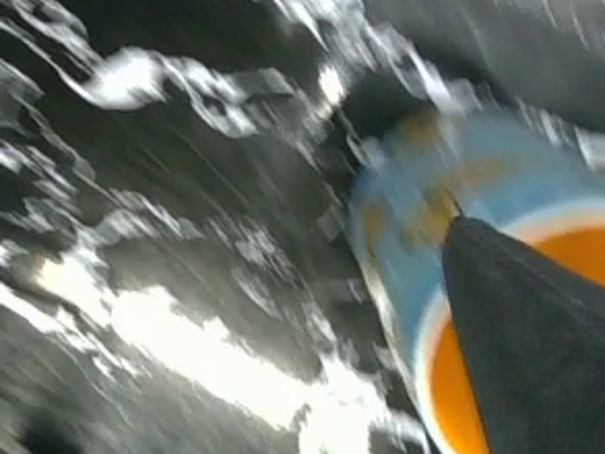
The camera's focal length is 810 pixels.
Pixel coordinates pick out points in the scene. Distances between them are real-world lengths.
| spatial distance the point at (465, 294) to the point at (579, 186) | 0.084 meters. |
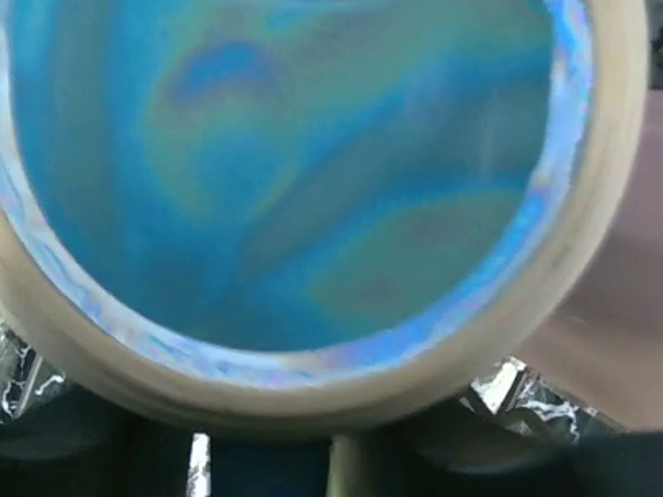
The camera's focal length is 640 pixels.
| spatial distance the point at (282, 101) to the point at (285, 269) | 0.020 meters. |
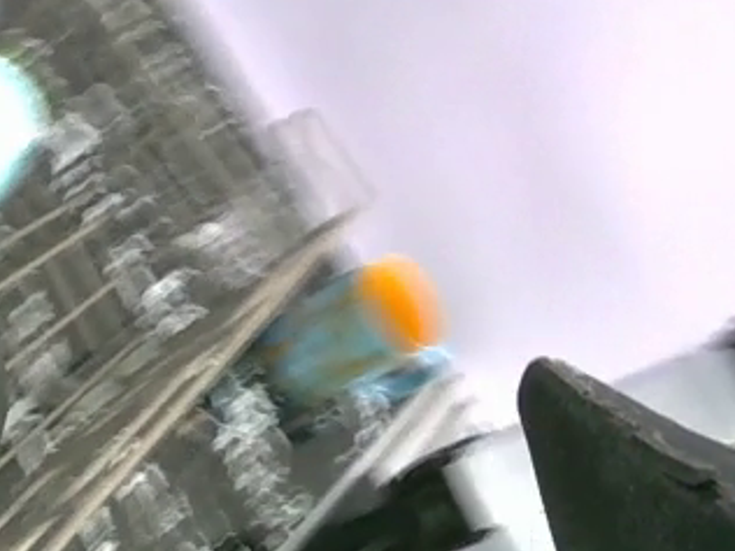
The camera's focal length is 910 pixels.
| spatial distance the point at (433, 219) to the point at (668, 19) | 0.284 meters. |
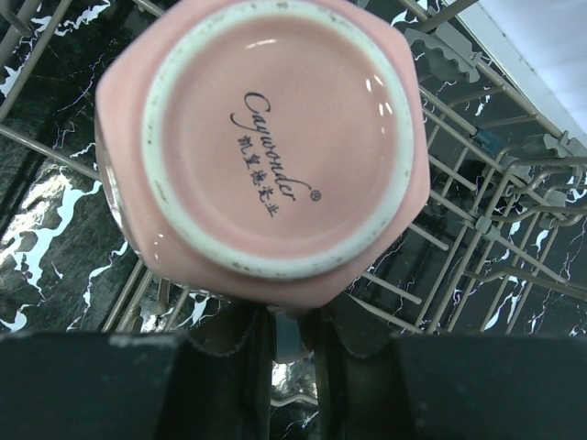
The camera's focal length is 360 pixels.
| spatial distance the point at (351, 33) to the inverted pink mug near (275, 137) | 0.030 meters. |
